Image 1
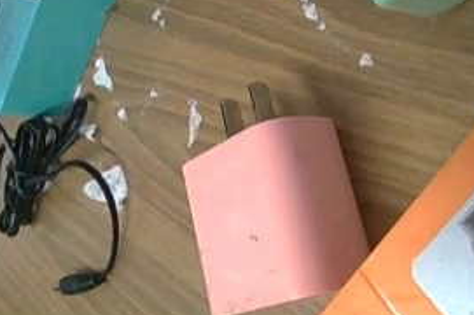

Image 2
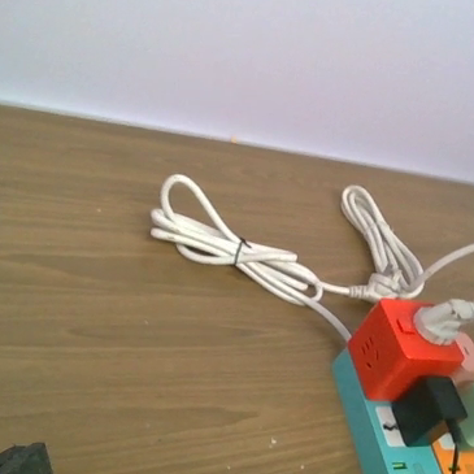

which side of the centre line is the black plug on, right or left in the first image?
left
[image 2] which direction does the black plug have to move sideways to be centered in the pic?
left
